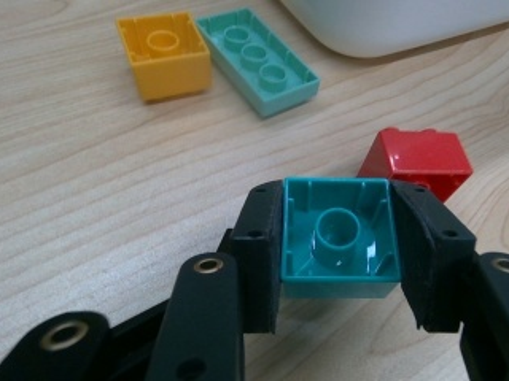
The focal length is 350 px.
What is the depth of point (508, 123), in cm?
18.8
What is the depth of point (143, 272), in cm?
11.5
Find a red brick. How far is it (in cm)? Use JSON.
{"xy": [417, 161], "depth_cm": 11.9}
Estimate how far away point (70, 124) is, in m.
0.141
